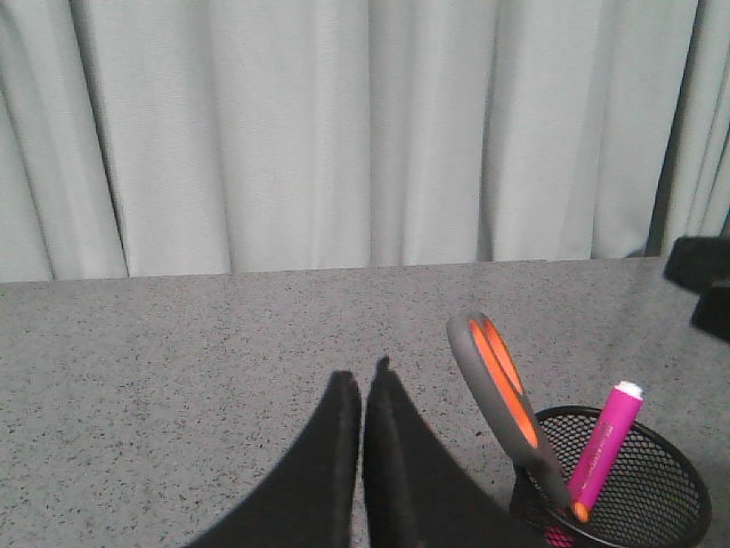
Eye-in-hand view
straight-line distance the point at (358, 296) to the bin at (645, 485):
13 inches
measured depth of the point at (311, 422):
4 inches
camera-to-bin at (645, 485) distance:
12 inches
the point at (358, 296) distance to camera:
23 inches
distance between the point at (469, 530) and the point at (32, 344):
20 inches
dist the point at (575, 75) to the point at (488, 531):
24 inches
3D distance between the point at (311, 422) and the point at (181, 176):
20 inches
